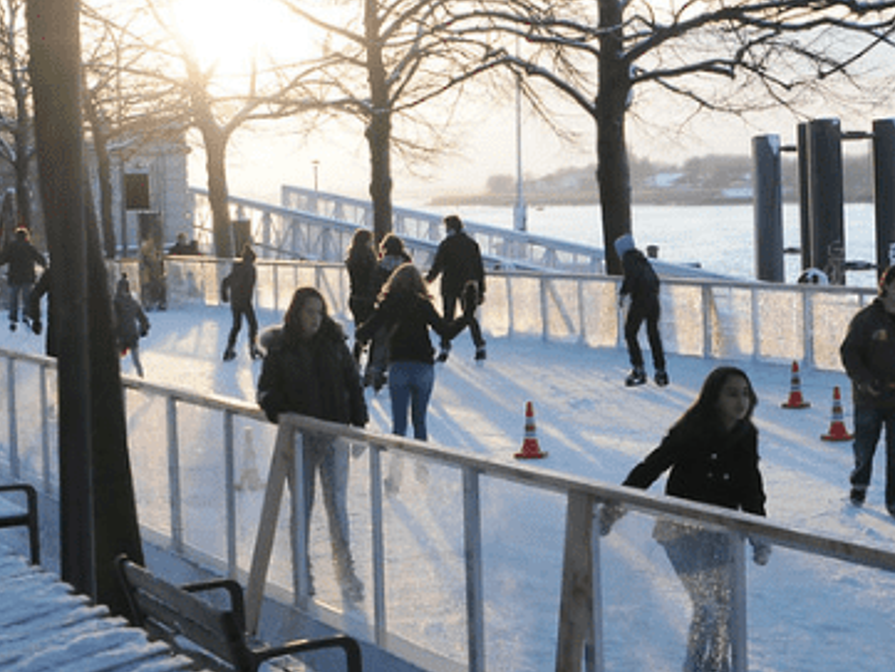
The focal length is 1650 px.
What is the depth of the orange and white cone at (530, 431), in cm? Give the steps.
Edges: (526, 401), (541, 459)
Physical span ≈ 43.7 cm
Span in pixels = √((541 - 526)² + (459 - 401)²) = 60 px
Depth = focal length × physical span / span in pixels = 1650 × 43.7 / 60 = 1201.8 cm
